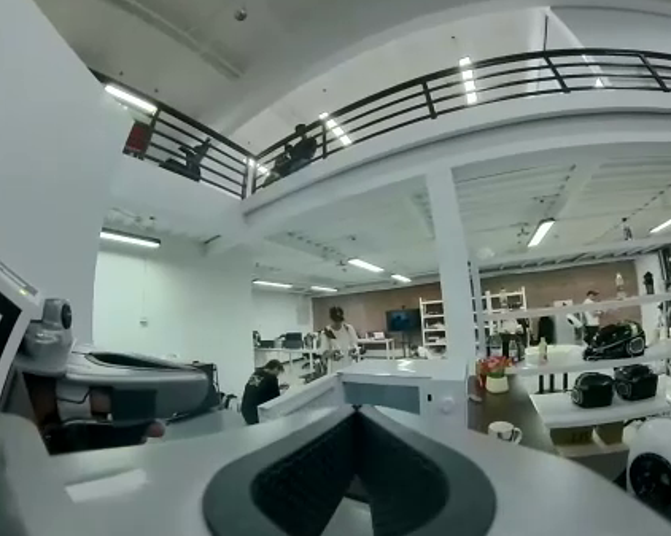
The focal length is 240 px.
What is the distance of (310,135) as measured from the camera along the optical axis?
2988 mm

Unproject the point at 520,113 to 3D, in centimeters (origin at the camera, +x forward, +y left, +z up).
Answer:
(134.9, -132.8, 119.8)

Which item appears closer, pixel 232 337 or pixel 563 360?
pixel 563 360

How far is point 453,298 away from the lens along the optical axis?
5.084ft

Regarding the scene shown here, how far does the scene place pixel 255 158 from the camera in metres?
3.381

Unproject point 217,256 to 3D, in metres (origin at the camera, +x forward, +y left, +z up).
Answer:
(3.962, 2.017, 0.214)

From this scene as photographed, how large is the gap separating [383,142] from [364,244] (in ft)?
7.944

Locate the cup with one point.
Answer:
(503,433)

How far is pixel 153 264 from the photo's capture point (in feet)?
9.981

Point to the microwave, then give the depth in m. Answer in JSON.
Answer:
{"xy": [388, 392], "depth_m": 0.710}

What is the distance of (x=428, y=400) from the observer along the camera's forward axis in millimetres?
606

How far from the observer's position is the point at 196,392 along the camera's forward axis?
0.496 feet

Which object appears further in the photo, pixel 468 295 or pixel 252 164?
pixel 252 164

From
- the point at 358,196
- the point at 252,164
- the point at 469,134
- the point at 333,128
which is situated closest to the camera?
the point at 469,134

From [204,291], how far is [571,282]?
759.8cm

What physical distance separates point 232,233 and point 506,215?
12.347 ft

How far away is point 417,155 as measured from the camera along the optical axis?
1.864 m

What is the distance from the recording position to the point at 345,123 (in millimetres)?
2580

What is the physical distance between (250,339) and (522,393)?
13.775 ft
